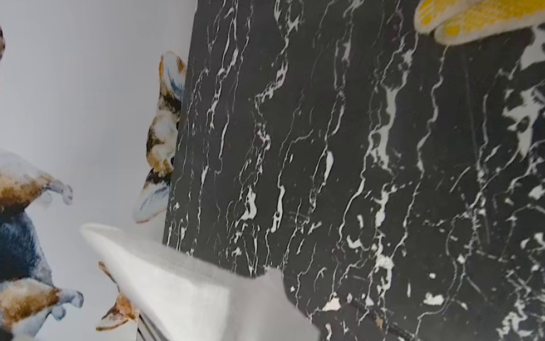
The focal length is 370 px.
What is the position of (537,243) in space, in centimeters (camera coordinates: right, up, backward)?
(16.3, -4.4, -25.3)

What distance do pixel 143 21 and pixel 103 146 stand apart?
0.655 feet

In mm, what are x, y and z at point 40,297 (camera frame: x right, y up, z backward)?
(-401, -204, -580)

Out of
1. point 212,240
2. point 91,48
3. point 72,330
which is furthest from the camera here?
point 72,330

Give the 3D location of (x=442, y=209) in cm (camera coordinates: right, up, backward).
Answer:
(12.5, -3.0, -29.8)

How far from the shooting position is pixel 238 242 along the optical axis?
0.482 m

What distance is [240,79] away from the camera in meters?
0.508

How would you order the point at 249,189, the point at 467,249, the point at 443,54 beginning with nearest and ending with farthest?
the point at 467,249, the point at 443,54, the point at 249,189

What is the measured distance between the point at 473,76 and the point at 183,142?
436 millimetres

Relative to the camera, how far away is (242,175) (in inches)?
19.24

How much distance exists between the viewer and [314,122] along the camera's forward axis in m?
0.402

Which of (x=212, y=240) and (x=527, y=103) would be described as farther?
(x=212, y=240)

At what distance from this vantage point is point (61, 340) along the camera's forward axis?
61.9cm

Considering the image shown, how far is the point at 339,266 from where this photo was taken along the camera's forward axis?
36.2 cm

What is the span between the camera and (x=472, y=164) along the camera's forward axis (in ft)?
0.941

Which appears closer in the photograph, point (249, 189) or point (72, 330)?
point (249, 189)

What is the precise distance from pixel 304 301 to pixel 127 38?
0.471m

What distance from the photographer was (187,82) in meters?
0.622

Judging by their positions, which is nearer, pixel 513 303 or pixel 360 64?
pixel 513 303

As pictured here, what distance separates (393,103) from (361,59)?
2.16 inches

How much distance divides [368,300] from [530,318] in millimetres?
117

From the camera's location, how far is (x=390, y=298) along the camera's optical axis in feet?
1.050
